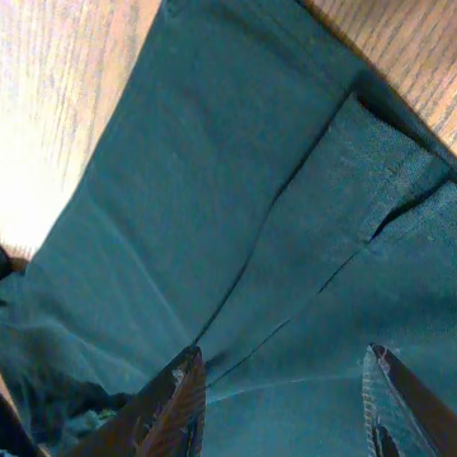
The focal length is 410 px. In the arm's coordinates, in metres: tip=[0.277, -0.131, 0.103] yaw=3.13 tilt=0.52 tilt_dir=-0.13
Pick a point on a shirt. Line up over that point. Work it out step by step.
Shirt: pixel (298, 191)
Where the gripper would land: (409, 224)
Error right in the picture ≈ -0.057 m
Error up in the picture ≈ 0.007 m
Picture right, in the arm's axes = (cos(yaw), sin(yaw)) = (cos(3.13), sin(3.13)) = (-1.000, 0.012)
Picture up, in the arm's axes = (-sin(yaw), cos(yaw)) = (-0.012, -1.000)
Move = error right · picture right + error up · picture up = -0.057 · (-1.000, 0.012) + 0.007 · (-0.012, -1.000) = (0.057, -0.008) m
New position = tip + move = (0.277, -0.131) + (0.057, -0.008) = (0.334, -0.139) m
Length of the move = √(0.057² + (-0.008)²) = 0.058 m
Lined up already (within 0.02 m)? 0.058 ≥ 0.02, so no
